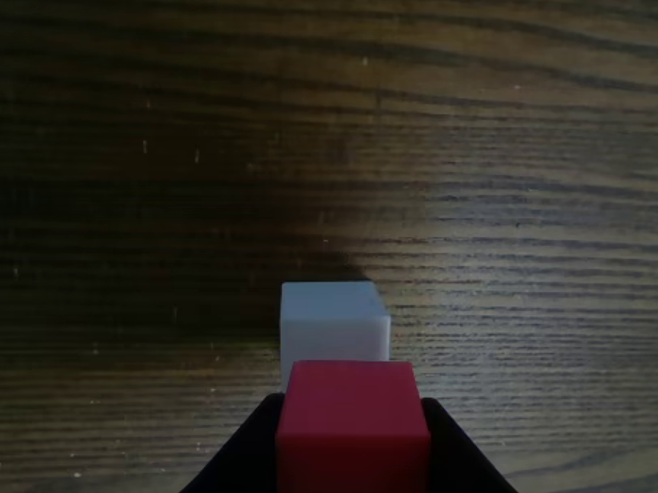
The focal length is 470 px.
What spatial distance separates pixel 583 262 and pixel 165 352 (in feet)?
0.41

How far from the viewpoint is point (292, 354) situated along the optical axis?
109mm

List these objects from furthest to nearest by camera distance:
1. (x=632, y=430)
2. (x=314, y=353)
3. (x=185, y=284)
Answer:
(x=632, y=430) > (x=185, y=284) > (x=314, y=353)

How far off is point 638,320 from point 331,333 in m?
0.10

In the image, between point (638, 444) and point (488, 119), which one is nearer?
point (488, 119)

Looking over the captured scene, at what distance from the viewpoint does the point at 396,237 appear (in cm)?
13.2

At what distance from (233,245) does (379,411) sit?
6.5 centimetres

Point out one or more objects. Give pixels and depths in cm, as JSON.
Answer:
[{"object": "red cube", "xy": [355, 424], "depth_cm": 8.0}, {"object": "white cube", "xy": [333, 324], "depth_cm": 10.9}]

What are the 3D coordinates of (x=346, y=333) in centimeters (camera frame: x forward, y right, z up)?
(10.9, 0.4, -2.0)

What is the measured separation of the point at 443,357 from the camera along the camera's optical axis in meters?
0.14

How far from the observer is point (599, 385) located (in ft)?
0.49

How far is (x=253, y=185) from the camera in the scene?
126mm

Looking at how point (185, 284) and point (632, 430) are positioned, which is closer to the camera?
point (185, 284)

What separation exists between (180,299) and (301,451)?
0.221ft

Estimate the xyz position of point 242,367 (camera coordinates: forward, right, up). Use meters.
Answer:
(0.137, -0.025, -0.035)

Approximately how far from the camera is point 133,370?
0.14 metres

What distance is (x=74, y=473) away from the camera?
0.14m

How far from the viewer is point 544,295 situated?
5.51 inches
